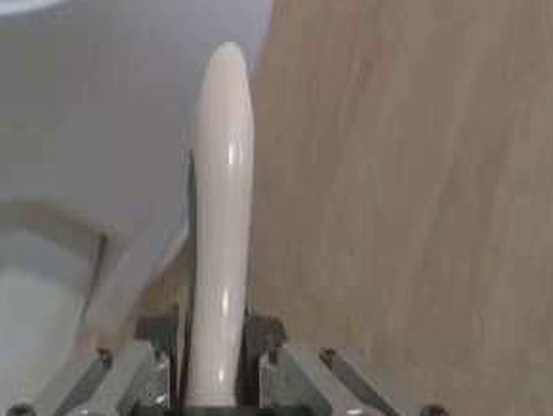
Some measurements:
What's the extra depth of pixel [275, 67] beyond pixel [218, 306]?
around 59.6 centimetres
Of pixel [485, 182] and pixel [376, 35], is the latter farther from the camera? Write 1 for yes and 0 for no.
1
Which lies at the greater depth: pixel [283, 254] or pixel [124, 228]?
pixel [283, 254]
